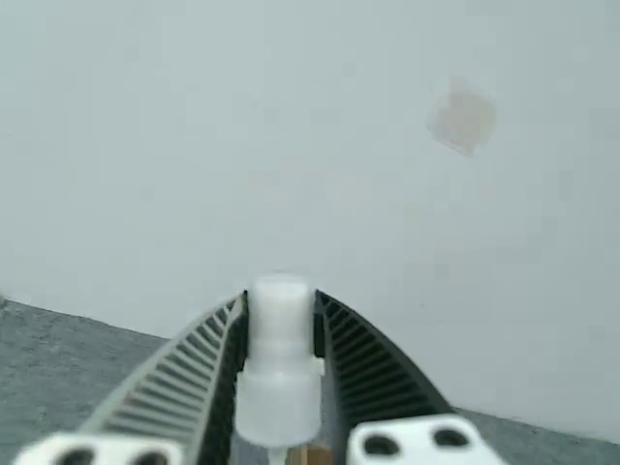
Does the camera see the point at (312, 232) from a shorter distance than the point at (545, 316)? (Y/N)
Y
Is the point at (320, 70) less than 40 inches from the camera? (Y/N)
Y
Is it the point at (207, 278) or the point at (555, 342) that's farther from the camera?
point at (555, 342)
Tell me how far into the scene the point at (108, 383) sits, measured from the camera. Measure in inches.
18.2
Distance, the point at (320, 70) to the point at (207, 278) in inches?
10.6
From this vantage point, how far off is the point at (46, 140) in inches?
17.6
